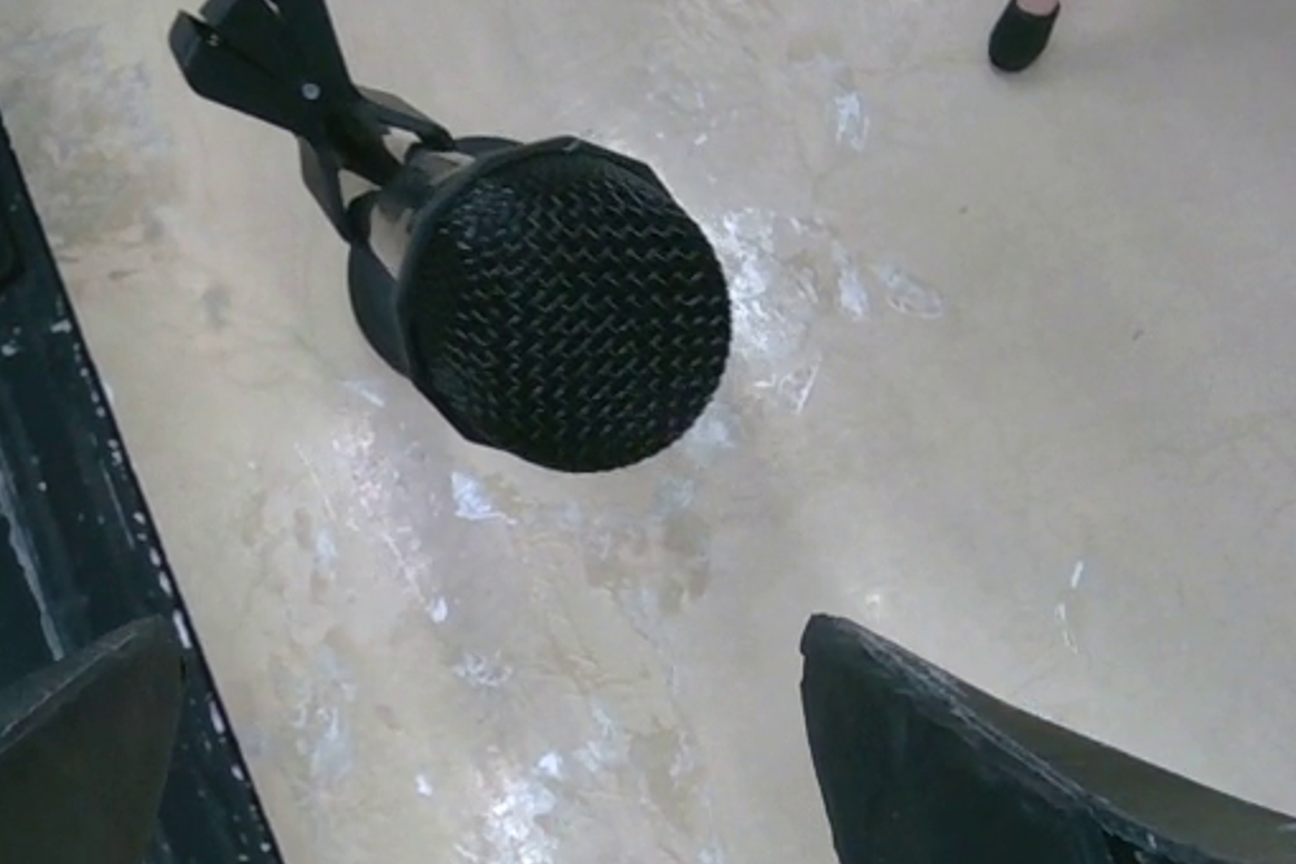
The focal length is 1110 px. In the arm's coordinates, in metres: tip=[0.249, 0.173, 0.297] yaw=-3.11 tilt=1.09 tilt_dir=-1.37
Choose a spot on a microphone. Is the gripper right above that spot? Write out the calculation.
Microphone: at (537, 278)
Spot straight below the gripper: (727, 755)
Gap right in the picture ≈ 0.011 m, ignoring height (the point only appears left of the landing spot because of the viewpoint)
Gap up in the picture ≈ 0.057 m
Picture right, in the arm's axes = (cos(yaw), sin(yaw)) = (cos(-3.11), sin(-3.11)) = (-1.000, -0.032)
Picture up, in the arm's axes = (-sin(yaw), cos(yaw)) = (0.032, -1.000)
Move = gap right × picture right + gap up × picture up = 0.011 × (-1.000, -0.032) + 0.057 × (0.032, -1.000) = (-0.009, -0.057) m
New position = tip + move = (0.249, 0.173) + (-0.009, -0.057) = (0.240, 0.116) m
Distance to move = √((-0.009)² + (-0.057)²) = 0.058 m
Lined up (within 0.02 m)? 0.058 ≥ 0.02, so no
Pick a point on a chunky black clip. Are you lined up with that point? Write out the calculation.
Chunky black clip: at (260, 54)
Spot straight below the gripper: (727, 755)
Gap right in the picture ≈ -0.080 m
Gap up in the picture ≈ 0.165 m
Picture right, in the arm's axes = (cos(yaw), sin(yaw)) = (cos(-3.11), sin(-3.11)) = (-1.000, -0.032)
Picture up, in the arm's axes = (-sin(yaw), cos(yaw)) = (0.032, -1.000)
Move = gap right × picture right + gap up × picture up = -0.080 × (-1.000, -0.032) + 0.165 × (0.032, -1.000) = (0.085, -0.162) m
New position = tip + move = (0.249, 0.173) + (0.085, -0.162) = (0.334, 0.011) m
Distance to move = √(0.085² + (-0.162)²) = 0.183 m
Lined up (within 0.02 m)? 0.183 ≥ 0.02, so no
